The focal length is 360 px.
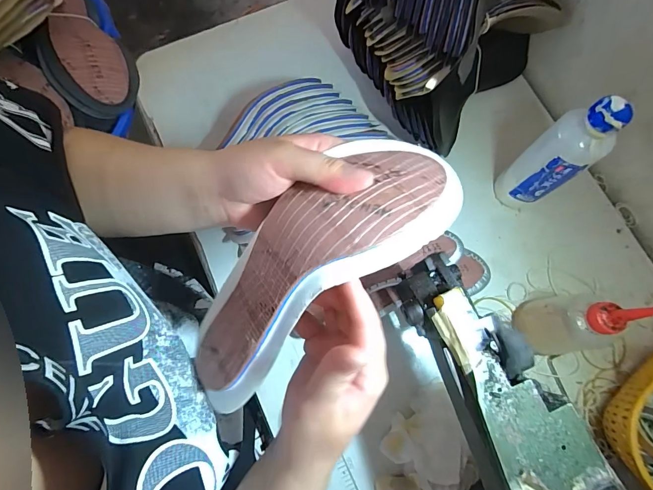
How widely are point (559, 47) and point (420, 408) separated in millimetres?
477

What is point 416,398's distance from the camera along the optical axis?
0.413 m

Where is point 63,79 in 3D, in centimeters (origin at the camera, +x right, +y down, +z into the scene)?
(-34.9, -21.9, 47.7)

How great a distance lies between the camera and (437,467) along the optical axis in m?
0.391

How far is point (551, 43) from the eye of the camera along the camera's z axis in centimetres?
47.0

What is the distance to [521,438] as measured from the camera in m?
0.246

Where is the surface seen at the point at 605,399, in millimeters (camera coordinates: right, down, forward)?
(320, 178, 414)

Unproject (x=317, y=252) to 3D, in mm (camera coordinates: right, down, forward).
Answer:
(-5, 5, 212)

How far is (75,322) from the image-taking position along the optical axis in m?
0.204

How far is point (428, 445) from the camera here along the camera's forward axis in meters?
0.389

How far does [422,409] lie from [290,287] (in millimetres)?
279

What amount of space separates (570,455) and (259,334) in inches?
8.91

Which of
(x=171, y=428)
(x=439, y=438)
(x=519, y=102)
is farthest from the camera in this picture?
(x=519, y=102)

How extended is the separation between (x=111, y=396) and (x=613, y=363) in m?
0.519

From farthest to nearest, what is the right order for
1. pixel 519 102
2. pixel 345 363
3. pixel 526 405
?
pixel 519 102
pixel 526 405
pixel 345 363

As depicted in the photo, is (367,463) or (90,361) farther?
(367,463)

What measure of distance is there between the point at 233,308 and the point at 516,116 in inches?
19.35

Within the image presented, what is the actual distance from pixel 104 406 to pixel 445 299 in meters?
0.237

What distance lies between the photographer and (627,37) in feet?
1.284

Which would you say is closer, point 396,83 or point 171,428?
point 171,428

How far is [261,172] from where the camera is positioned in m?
0.232

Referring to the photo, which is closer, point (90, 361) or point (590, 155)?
point (90, 361)

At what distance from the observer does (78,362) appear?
0.660 feet
